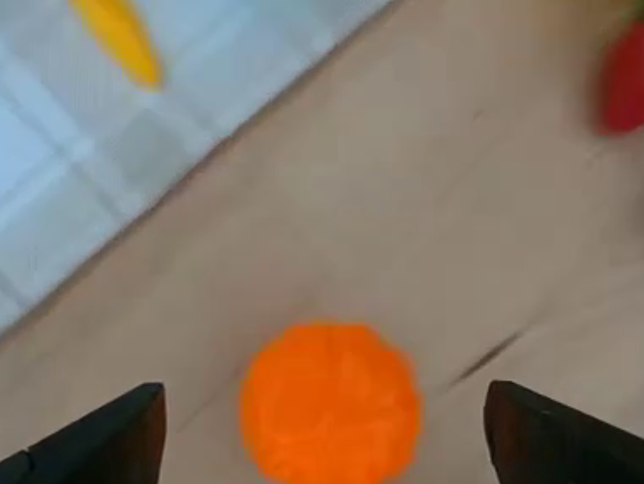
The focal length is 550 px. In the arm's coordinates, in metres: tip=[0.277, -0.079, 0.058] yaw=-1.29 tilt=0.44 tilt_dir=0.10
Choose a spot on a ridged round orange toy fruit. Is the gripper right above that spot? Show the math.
Ridged round orange toy fruit: pixel (332, 408)
Spot straight below the gripper: (293, 395)
Gap right in the image ≈ 0.010 m
Gap up in the image ≈ -0.003 m
Image right, in the arm's axes = (cos(yaw), sin(yaw)) = (cos(-1.29), sin(-1.29)) = (0.277, -0.961)
Image up, in the arm's axes = (-sin(yaw), cos(yaw)) = (0.961, 0.277)
Move = gap right × image right + gap up × image up = 0.010 × (0.277, -0.961) + (-0.003) × (0.961, 0.277) = (0.000, -0.010) m
Target = tip + move = (0.277, -0.079) + (0.000, -0.010) = (0.277, -0.089) m
Distance to move = √(0.000² + (-0.010)²) = 0.010 m
Lined up (within 0.02 m)? 0.010 < 0.02, so yes
